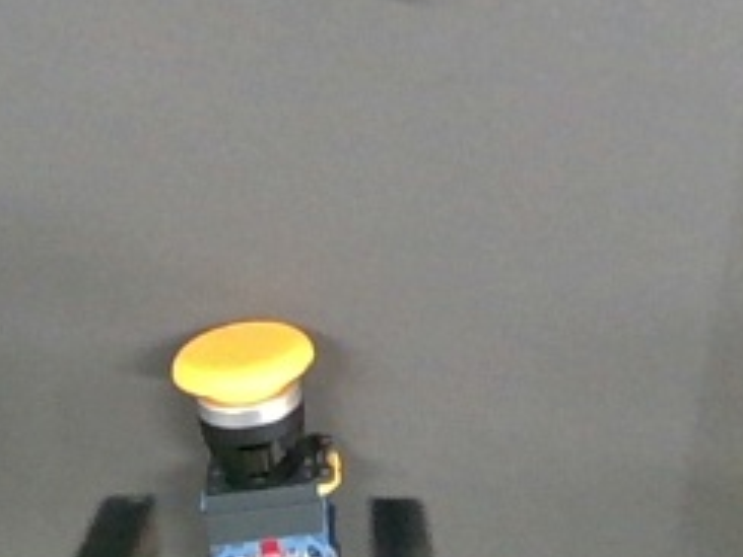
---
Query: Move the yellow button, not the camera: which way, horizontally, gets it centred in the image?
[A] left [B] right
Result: B
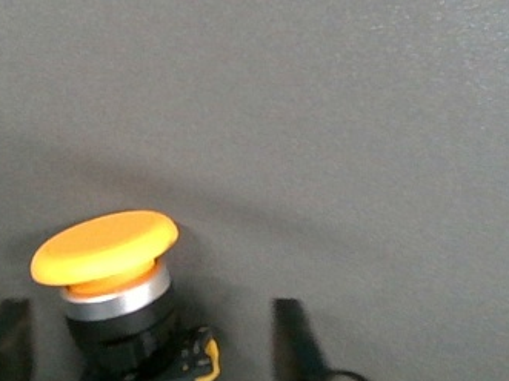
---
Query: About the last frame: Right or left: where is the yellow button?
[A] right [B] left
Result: B
